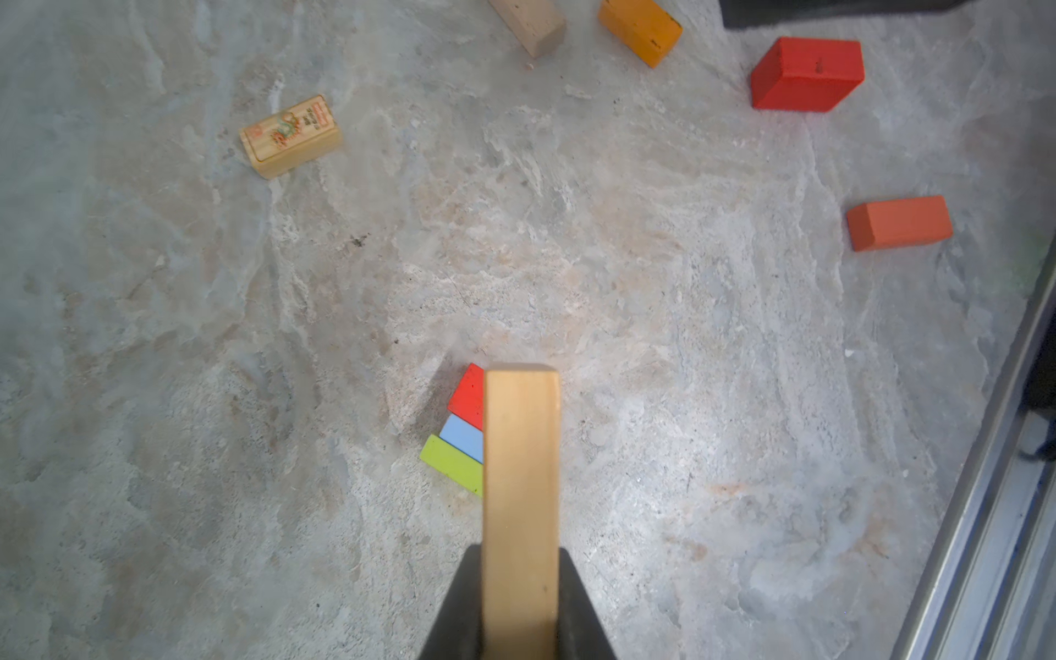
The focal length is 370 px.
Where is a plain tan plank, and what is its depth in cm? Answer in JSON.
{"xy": [522, 388], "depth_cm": 7.0}
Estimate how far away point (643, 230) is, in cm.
26.7
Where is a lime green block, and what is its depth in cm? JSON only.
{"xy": [438, 455], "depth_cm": 21.2}
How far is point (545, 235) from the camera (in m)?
0.263
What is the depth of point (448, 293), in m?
0.254
